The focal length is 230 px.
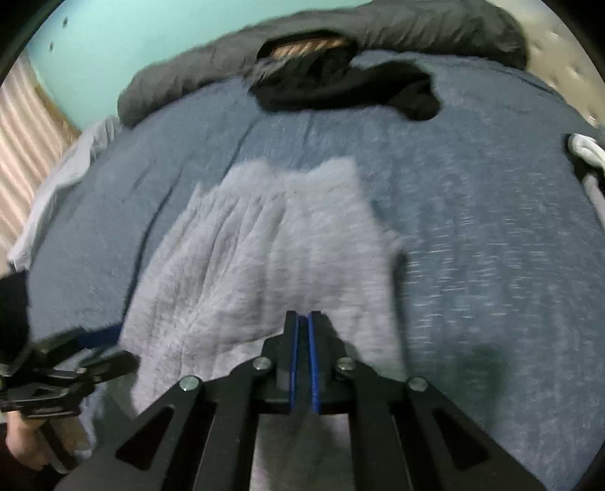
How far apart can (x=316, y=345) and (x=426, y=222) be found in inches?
5.90

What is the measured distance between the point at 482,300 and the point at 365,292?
0.097m

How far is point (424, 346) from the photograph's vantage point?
5.18 inches

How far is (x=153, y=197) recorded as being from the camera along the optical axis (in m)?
0.304

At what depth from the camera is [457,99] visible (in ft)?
0.873

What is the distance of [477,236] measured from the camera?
0.156m

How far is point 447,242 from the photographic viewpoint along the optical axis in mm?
163

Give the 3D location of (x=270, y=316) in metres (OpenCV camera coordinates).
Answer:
(-0.018, 0.034, 0.129)

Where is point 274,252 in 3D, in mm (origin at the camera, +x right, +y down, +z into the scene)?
(-17, -3, 147)

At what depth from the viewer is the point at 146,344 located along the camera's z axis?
14.2 cm

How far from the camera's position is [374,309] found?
0.418ft

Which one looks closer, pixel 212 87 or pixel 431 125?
pixel 431 125

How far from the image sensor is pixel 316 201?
17.8 centimetres

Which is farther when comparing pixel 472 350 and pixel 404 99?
pixel 404 99

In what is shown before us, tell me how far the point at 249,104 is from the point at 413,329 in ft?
1.626

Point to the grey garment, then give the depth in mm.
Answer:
(272, 257), 145 mm

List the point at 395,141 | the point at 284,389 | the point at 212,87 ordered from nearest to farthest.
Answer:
the point at 284,389
the point at 395,141
the point at 212,87
